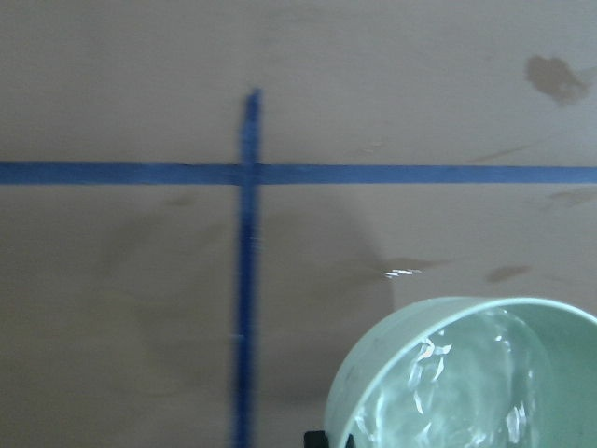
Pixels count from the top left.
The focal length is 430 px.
Prompt: distance from pixel (408,84) to pixel (301,301)? I need it in mm. Roughly is fine.
Response: 122 millimeters

Prompt: distance from pixel (437,407) to pixel (335,276)? I need it in mm. Roughly is fine.
Response: 74 millimeters

Prompt: distance from pixel (579,119) to pixel (199,260)? I need it in mm. Roughly is fine.
Response: 232 millimeters

Prompt: Would pixel (579,119) be farther from the viewpoint than pixel (301,301)?
Response: Yes

